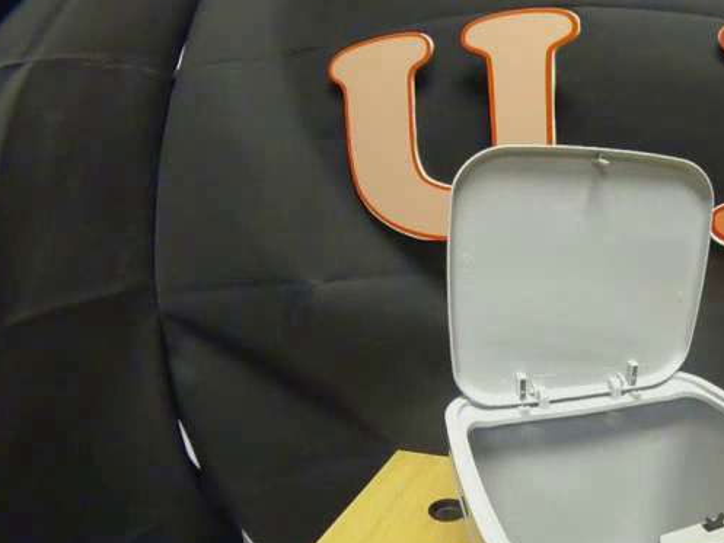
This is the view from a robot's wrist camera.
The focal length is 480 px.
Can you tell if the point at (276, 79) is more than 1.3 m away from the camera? No.
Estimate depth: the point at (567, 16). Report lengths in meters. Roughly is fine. 0.43 m.
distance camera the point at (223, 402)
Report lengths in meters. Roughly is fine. 0.76 m.
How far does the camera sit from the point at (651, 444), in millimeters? 329 mm.
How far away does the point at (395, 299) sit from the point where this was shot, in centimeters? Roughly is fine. 65 cm.
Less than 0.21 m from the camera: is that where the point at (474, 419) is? No.
